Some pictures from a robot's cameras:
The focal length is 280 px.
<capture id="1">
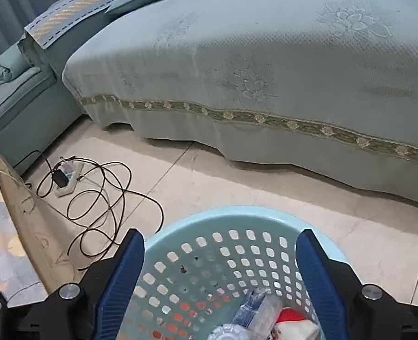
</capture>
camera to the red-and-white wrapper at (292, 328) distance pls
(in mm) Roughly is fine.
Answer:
372 mm.
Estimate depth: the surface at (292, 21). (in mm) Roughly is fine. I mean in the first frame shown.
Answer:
450 mm.
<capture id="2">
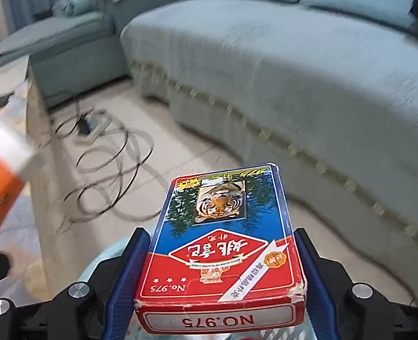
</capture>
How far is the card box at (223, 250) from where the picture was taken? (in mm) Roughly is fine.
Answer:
102 mm.
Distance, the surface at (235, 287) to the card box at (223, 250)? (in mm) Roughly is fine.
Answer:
19 mm.
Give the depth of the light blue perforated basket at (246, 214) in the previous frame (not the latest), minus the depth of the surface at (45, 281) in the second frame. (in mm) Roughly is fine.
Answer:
79 mm.
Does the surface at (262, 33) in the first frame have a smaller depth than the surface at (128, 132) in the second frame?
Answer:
Yes.
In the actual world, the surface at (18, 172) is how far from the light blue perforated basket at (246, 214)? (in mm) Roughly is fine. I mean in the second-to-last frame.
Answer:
1432 mm.
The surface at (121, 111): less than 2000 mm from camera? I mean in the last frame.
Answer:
Yes.
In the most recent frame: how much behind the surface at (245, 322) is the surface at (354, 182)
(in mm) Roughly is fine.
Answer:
447 mm.
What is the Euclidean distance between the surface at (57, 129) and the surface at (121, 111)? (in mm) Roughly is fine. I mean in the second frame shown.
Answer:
340 mm.
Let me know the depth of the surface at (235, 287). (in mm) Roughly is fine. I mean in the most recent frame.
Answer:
85 mm.
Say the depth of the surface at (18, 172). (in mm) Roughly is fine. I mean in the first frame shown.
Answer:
1272 mm.
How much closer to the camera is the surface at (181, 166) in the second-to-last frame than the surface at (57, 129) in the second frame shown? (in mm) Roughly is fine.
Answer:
301 mm.
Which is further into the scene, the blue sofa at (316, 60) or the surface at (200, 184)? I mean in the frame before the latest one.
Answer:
The surface at (200, 184).
